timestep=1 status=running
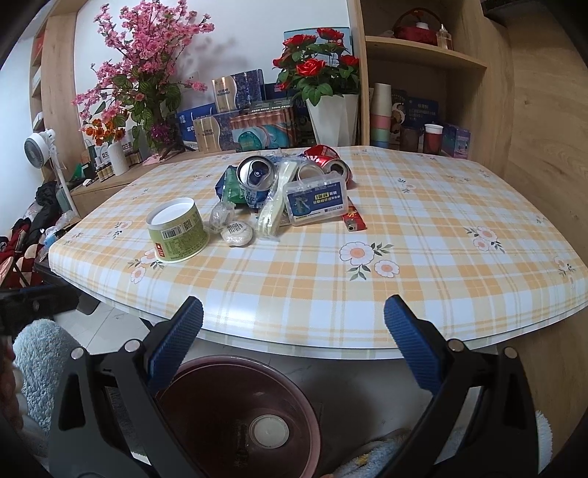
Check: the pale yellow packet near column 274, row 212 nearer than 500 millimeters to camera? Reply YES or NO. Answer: YES
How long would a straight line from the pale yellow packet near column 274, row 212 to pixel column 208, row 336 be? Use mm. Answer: 165 millimeters
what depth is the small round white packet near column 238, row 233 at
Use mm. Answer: 270 millimeters
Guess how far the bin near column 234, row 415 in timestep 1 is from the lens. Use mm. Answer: 387 millimeters
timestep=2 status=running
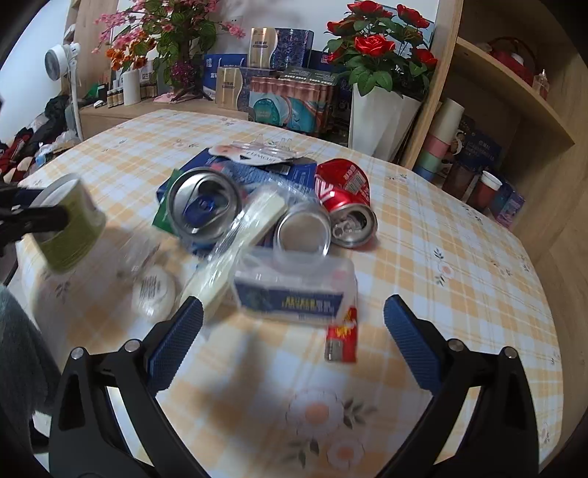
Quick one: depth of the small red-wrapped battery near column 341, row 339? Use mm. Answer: 153 millimeters
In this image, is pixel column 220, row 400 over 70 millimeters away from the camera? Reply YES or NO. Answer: YES
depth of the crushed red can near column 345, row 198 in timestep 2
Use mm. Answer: 201 millimeters
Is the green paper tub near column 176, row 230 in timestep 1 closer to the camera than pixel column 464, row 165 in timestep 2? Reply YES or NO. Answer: YES
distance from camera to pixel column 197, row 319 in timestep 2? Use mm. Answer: 101 millimeters
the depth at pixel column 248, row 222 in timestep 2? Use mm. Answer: 156 millimeters
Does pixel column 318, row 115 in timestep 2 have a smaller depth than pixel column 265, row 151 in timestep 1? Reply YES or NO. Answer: YES
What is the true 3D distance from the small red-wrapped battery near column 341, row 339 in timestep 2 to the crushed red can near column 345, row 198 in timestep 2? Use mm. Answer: 121 millimeters
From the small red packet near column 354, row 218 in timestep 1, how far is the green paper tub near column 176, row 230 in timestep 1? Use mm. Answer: 219 millimeters
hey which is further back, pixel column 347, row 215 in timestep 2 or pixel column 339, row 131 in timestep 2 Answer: Pixel column 339, row 131 in timestep 2
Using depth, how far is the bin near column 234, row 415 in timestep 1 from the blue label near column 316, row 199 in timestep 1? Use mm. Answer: 501 millimeters
